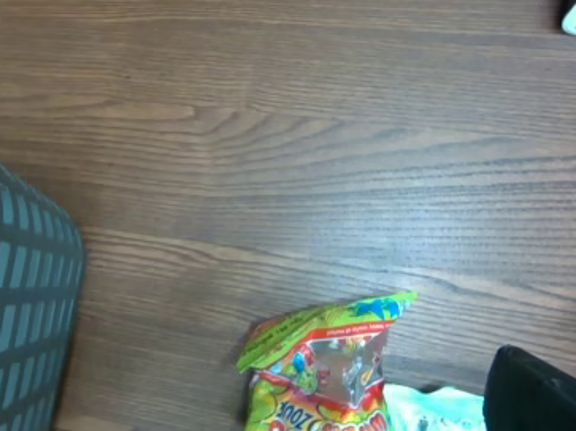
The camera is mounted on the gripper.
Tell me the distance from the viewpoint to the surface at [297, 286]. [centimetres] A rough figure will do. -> Approximately 45 cm.
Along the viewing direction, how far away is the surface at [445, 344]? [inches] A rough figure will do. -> It's roughly 17 in from the lens.
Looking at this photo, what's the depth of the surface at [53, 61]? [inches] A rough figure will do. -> Close to 19 in.
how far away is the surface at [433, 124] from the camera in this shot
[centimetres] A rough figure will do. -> 47 cm.
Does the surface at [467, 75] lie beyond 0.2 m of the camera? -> Yep.
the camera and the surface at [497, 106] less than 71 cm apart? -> Yep.
